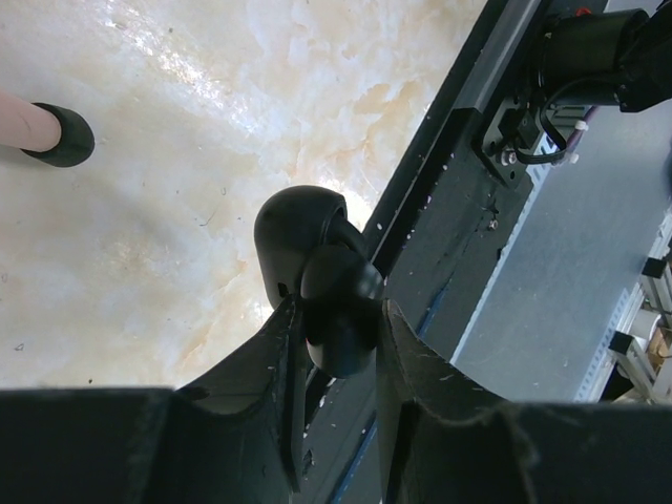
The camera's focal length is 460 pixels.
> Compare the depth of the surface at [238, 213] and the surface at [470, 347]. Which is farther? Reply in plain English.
Farther: the surface at [470, 347]
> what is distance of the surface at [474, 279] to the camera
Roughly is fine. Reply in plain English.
Estimated at 367 mm.
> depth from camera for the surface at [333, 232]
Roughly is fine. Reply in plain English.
Estimated at 129 mm.
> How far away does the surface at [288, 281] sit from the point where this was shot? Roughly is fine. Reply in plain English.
Looks like 135 mm.
